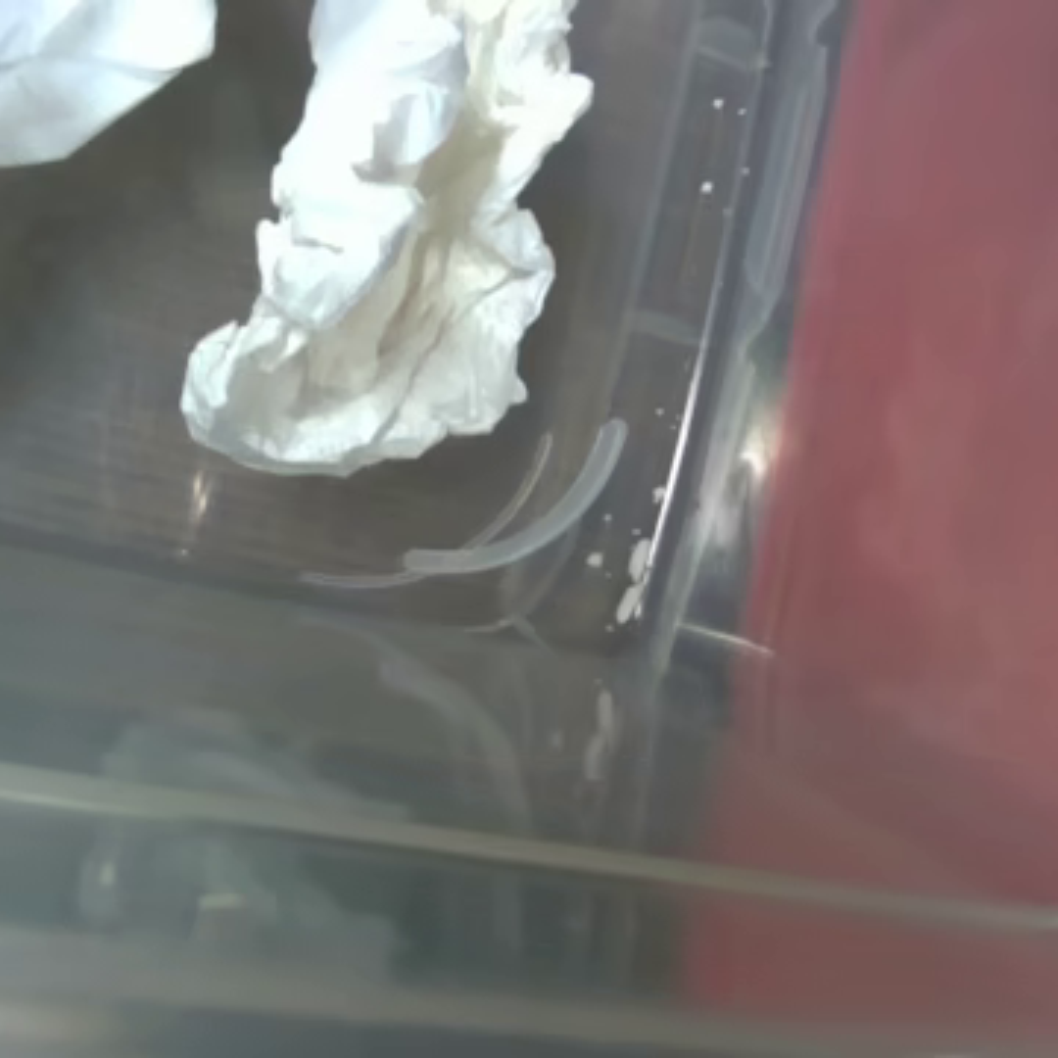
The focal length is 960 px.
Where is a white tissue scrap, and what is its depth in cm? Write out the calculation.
Pixel: (362, 368)
Opposite edges: (278, 203), (553, 267)
Size in the image = sqrt((553 - 278)**2 + (267 - 203)**2) = 282 px
Real size ~ 3.6 cm
Depth = focal length * real size / size in the image = 960 * 3.6 / 282 = 12.3 cm
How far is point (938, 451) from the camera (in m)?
0.156
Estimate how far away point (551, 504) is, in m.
0.140
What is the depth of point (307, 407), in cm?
11.3
